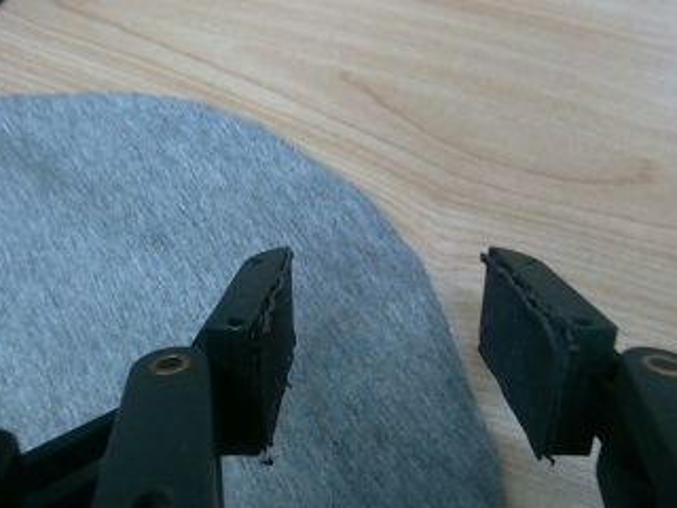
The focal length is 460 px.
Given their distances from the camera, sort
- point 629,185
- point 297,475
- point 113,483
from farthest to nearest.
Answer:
point 629,185
point 297,475
point 113,483

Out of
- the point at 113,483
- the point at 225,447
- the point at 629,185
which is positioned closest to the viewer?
the point at 113,483

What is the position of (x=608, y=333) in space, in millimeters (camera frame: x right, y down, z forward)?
(40, 12, 66)

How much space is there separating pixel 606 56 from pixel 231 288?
0.465 ft

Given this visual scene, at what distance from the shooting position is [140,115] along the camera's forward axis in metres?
0.142

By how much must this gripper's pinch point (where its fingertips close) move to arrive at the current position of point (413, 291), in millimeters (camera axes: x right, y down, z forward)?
(8, 1, 8)

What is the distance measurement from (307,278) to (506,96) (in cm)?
8.5

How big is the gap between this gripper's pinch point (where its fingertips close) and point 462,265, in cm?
2.6

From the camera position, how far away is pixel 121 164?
13.7 centimetres

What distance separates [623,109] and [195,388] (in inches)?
5.73

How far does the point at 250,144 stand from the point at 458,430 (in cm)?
9.7

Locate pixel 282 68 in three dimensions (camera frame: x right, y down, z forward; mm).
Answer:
(-19, -62, 153)

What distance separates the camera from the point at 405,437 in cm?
10.6

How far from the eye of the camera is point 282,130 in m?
0.145

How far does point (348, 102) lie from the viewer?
0.481 ft

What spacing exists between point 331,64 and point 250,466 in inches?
4.84

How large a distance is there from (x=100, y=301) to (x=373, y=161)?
0.284 feet

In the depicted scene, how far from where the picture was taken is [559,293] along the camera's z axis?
7.7 centimetres

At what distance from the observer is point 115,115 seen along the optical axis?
0.464 feet

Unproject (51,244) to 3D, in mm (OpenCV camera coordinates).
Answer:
(-82, -3, 133)

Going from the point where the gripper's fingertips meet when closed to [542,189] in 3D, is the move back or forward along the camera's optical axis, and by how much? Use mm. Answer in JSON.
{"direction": "forward", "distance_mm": 19}

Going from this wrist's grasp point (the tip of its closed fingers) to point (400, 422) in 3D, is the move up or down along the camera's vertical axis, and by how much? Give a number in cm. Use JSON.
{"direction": "down", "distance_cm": 3.1}

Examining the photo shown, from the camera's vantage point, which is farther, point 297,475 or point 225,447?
point 297,475

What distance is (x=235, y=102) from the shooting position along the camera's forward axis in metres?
0.150

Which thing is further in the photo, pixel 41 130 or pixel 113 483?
pixel 41 130

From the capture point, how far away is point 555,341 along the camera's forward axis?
2.75 inches

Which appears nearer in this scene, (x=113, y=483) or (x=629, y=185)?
(x=113, y=483)
